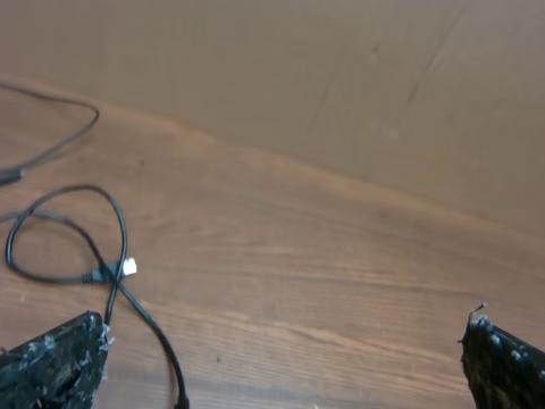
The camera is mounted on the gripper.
Question: How much distance separates the camera from the point at x=301, y=98 in cm? Digits only.
Answer: 63.5

Question: Which object has the greater depth, the point at x=298, y=320 or the point at x=479, y=297?
Answer: point at x=479, y=297

Question: the point at x=455, y=94 further from lens than the point at x=408, y=180
Answer: no

Question: Find the real distance, not the image one, between the point at x=301, y=98 and the point at x=67, y=117. I need it in cm. Digits only.
Answer: 36.5

Question: What distance separates the point at x=416, y=366 from the point at x=479, y=297 in cm? Digits only.
Answer: 21.9

Question: what is distance of the point at x=416, y=366 to the camera
I need it in cm. Digits only.
Answer: 40.3

